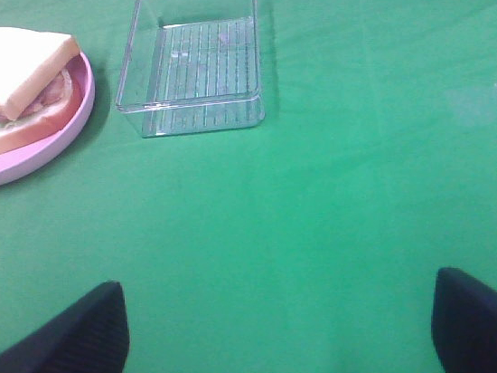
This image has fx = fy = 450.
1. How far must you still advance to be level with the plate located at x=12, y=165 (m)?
0.282 m
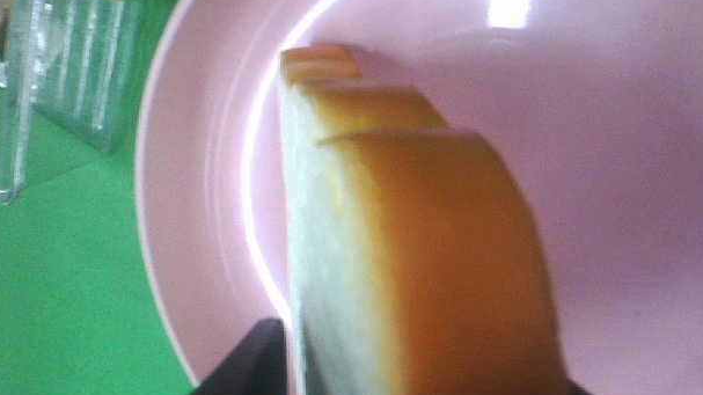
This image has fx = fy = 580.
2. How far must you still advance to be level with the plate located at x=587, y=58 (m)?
0.046 m
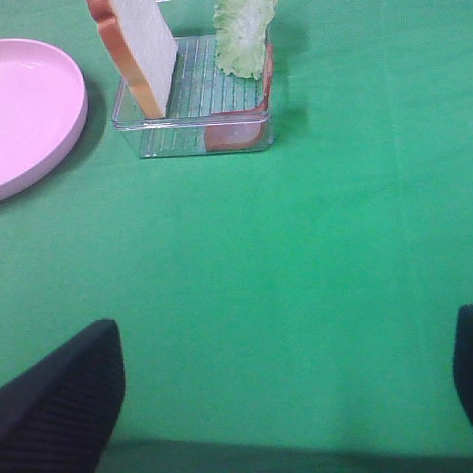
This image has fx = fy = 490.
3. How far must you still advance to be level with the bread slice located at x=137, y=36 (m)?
0.347 m
